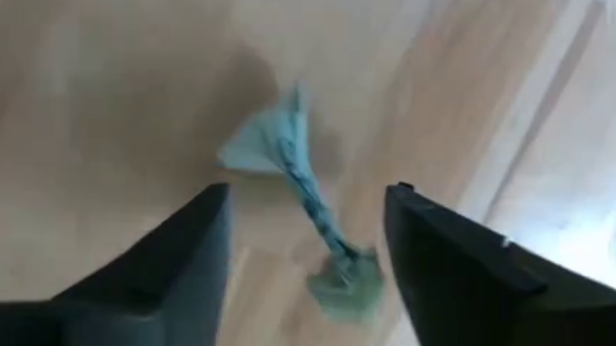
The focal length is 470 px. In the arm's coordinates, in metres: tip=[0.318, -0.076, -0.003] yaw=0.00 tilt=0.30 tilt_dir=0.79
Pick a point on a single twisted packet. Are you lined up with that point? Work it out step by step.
Single twisted packet: pixel (296, 186)
Going straight down, the gripper lands at: (302, 193)
Error right in the image ≈ -0.002 m
Error up in the image ≈ 0.002 m
Image right, in the arm's axes = (cos(yaw), sin(yaw)) = (cos(0.00), sin(0.00)) = (1.000, 0.000)
Image up, in the arm's axes = (-sin(yaw), cos(yaw)) = (0.000, 1.000)
Move = error right * image right + error up * image up = -0.002 * (1.000, 0.000) + 0.002 * (0.000, 1.000) = (-0.002, 0.002) m
Target = tip + move = (0.318, -0.076) + (-0.002, 0.002) = (0.316, -0.074) m
Length of the move = sqrt((-0.002)^2 + 0.002^2) = 0.003 m
Lined up (within 0.02 m)? 0.003 < 0.02, so yes
